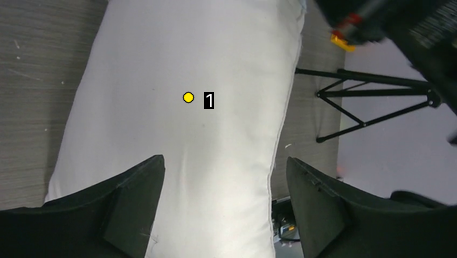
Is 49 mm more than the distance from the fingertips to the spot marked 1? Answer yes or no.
No.

